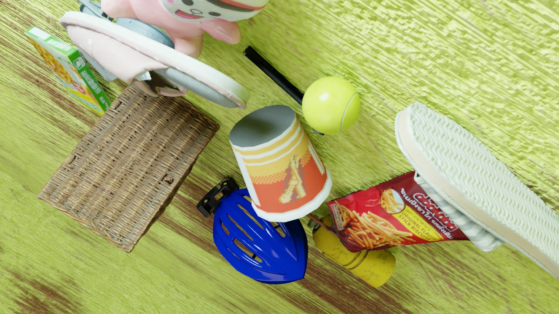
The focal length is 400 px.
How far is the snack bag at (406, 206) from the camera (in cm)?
59.6
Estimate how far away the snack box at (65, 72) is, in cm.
75.7
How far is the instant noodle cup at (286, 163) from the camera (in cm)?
56.1
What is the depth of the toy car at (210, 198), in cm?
82.1
